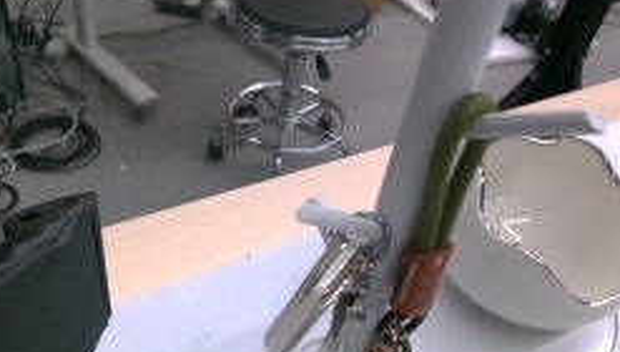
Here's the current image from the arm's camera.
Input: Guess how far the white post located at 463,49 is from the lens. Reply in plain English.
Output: In camera coordinates, the white post located at 463,49 has a depth of 16.7 cm.
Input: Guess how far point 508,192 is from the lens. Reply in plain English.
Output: In camera coordinates, point 508,192 has a depth of 38.1 cm.
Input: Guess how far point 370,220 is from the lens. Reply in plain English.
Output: In camera coordinates, point 370,220 has a depth of 21.0 cm.
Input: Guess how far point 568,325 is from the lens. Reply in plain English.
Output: In camera coordinates, point 568,325 has a depth of 31.4 cm.
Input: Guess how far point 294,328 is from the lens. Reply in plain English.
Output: In camera coordinates, point 294,328 has a depth of 22.2 cm.
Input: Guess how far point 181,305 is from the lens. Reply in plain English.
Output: In camera coordinates, point 181,305 has a depth of 34.1 cm.
